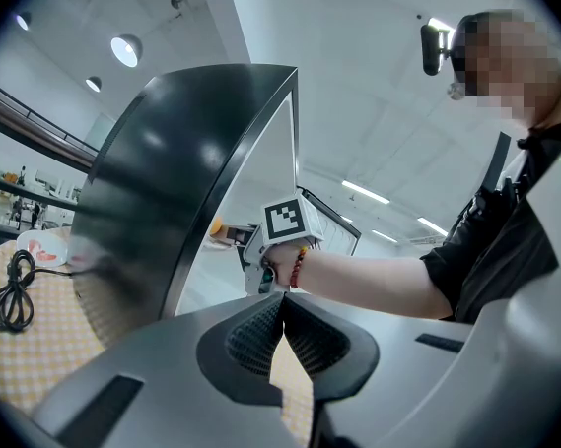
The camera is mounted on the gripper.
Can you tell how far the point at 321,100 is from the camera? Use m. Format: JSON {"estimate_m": 2.26}
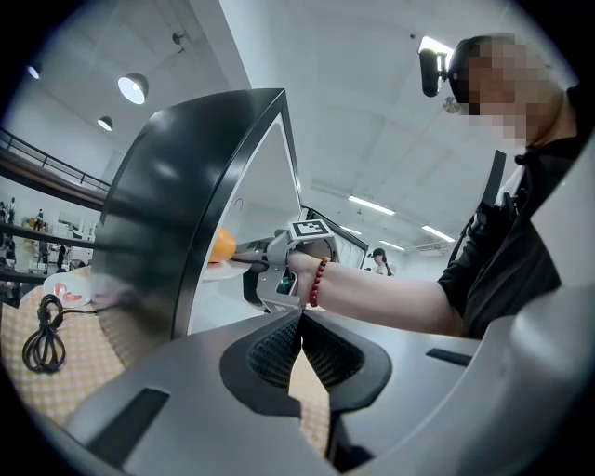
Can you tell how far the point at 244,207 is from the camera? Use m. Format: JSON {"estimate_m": 0.52}
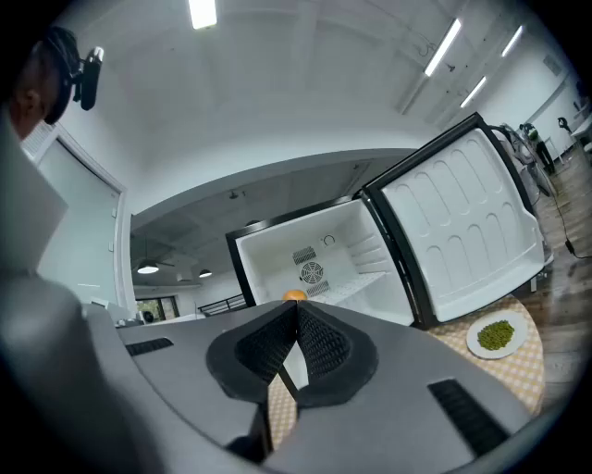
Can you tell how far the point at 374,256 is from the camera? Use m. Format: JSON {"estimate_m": 0.42}
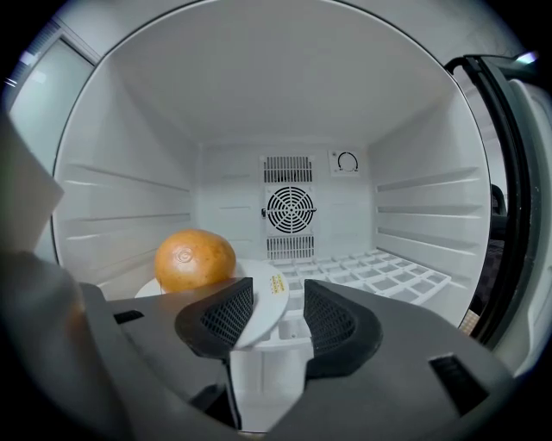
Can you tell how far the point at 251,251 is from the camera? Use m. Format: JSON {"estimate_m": 0.24}
